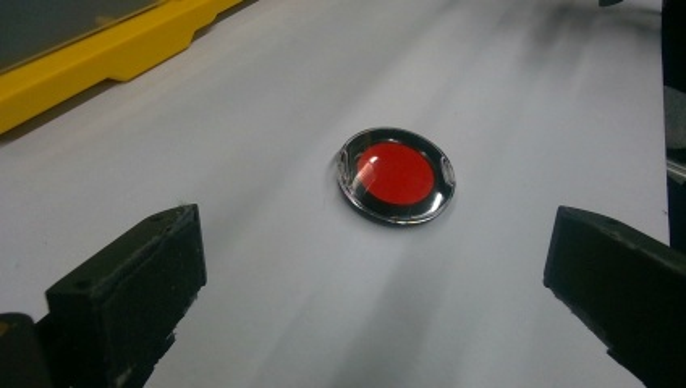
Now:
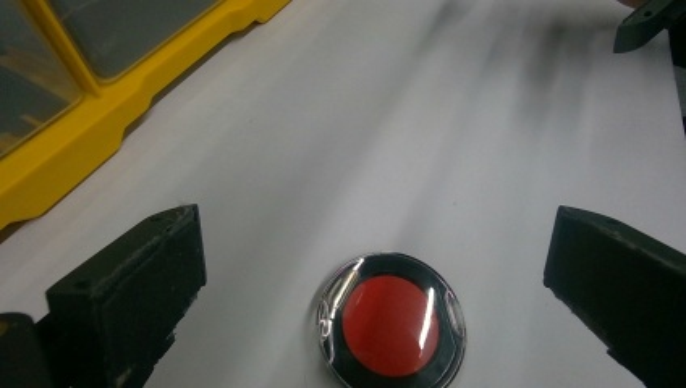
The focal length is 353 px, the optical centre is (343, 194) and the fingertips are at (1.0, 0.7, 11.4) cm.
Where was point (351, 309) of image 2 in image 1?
[366, 161]
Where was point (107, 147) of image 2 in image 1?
[179, 43]
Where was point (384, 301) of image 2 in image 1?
[392, 158]
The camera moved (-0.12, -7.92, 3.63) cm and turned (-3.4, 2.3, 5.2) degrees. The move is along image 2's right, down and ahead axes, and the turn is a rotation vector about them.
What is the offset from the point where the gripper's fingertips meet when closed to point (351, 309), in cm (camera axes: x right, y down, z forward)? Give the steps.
In image 1: (366, 161)
Lens distortion: small
Without the rotation = (366, 161) rotated by (3.4, -2.3, -5.2) degrees = (348, 139)
Parallax in y = 139 - 309 = -170 px
Pixels from centre = 139 - 194 = -55 px
Depth = (focal length * move down - pixels from centre * move ahead) / parallax = (353 * (-7.92) - (-55) * 3.63) / (-170) = (-2795.76 - (-199.65)) / (-170) = -2596.11 / (-170) = 15.3 cm
Right of the camera = (x - centre x) * depth / focal length = (351 - 343) * 15.3 / 353 = 0.3 cm
Down from the camera = (y - centre y) * depth / focal length = (309 - 194) * 15.3 / 353 = 5.0 cm
Offset = (right, down, depth) - fingertips = (0.3, 5.0, 15.3) - (1.0, 0.7, 11.4) = (-0.7, 4.3, 3.9) cm
Would closing now pinch that exact spot? no
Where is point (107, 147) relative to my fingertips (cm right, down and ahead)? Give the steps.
In image 1: (179, 43)
Lens distortion: small
Without the rotation = (179, 43) rotated by (3.4, -2.3, -5.2) degrees = (142, 31)
Parallax in y = 31 - 147 = -116 px
Pixels from centre = 31 - 194 = -163 px
Depth = (focal length * move down - pixels from centre * move ahead) / parallax = (353 * (-7.92) - (-163) * 3.63) / (-116) = (-2795.76 - (-591.69)) / (-116) = -2204.07 / (-116) = 19.0 cm
Right of the camera = (x - centre x) * depth / focal length = (107 - 343) * 19.0 / 353 = -12.7 cm
Down from the camera = (y - centre y) * depth / focal length = (147 - 194) * 19.0 / 353 = -2.5 cm
Offset = (right, down, depth) - fingertips = (-12.7, -2.5, 19.0) - (1.0, 0.7, 11.4) = (-13.7, -3.2, 7.6) cm
Would closing now pinch that exact spot? no
